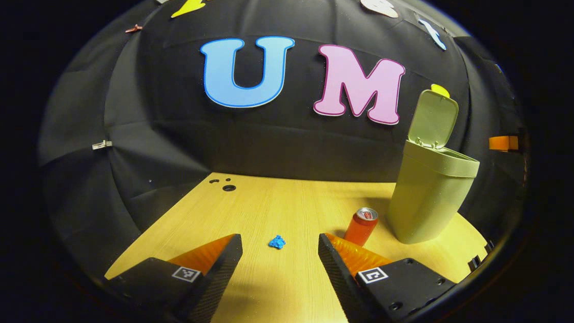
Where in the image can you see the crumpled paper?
(277, 242)

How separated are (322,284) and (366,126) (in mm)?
575

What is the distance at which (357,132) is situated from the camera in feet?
1.859

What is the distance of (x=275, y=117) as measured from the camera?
0.555 meters

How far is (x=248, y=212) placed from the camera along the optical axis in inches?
18.09

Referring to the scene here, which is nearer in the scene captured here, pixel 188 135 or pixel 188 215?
pixel 188 215

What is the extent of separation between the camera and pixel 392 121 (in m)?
0.526

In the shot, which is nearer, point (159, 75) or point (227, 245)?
point (227, 245)

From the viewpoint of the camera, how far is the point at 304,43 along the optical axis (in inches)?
16.65

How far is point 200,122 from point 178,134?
128mm

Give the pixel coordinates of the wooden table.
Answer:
(277, 292)

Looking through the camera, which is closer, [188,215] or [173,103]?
[188,215]

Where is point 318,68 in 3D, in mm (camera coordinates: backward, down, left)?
(-468, -358, -112)

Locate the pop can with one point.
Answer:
[361, 225]

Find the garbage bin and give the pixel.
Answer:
(431, 199)

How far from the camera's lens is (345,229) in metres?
0.400

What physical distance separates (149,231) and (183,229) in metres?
0.109

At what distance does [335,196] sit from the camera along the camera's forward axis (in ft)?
1.914

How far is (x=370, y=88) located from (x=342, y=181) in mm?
442

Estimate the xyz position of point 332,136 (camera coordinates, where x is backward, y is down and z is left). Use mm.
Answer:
(-582, -106, -168)

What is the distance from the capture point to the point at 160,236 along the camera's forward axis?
280mm
